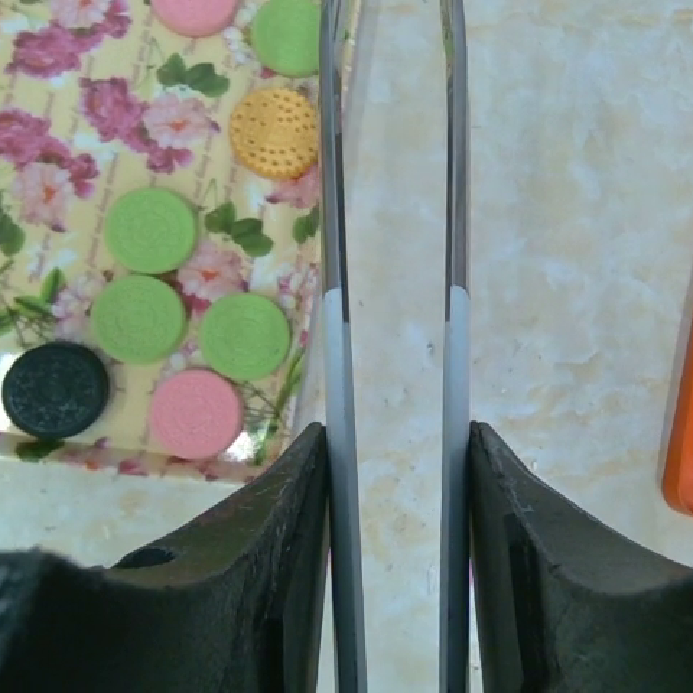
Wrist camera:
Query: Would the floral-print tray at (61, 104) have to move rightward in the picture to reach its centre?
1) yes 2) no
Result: 1)
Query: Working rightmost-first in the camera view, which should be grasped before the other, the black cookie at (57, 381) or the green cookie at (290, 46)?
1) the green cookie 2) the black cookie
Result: 1)
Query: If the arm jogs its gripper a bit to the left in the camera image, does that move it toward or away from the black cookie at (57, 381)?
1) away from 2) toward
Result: 2)
